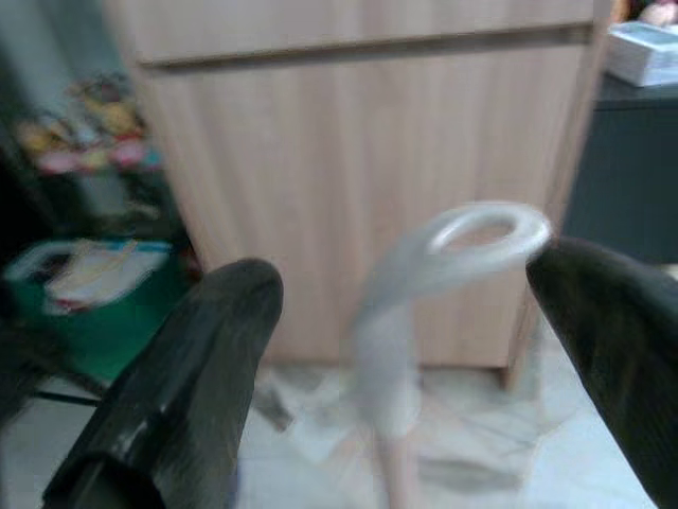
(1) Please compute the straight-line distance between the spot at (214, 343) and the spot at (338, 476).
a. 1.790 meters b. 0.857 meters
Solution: b
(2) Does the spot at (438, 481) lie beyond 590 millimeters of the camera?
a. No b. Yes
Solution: b
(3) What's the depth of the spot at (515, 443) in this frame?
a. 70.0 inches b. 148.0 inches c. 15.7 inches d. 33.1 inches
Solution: d
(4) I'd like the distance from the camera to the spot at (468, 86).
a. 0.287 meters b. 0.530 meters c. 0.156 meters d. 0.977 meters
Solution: b
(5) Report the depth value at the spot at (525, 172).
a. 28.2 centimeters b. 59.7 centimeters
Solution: b
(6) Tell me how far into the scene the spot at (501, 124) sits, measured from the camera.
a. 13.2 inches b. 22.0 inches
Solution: b
